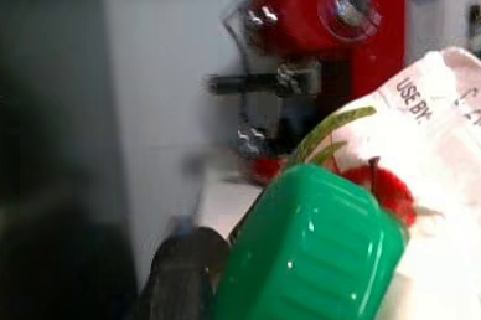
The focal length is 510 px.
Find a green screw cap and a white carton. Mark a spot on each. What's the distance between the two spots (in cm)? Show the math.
Green screw cap: at (305, 264), depth ≈ 6.1 cm
White carton: at (466, 269), depth ≈ 6.5 cm
Difference in the image plane ≈ 2.2 cm
Depth difference = 6.5 - 6.1 = 0.4 cm
Total distance = √(difference in the image plane² + depth difference²) = √(2.2² + 0.4²) = 2.2 cm
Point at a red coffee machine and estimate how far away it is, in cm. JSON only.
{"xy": [341, 20], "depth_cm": 61.9}
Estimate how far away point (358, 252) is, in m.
0.06
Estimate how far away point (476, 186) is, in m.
0.07
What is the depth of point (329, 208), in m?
0.06
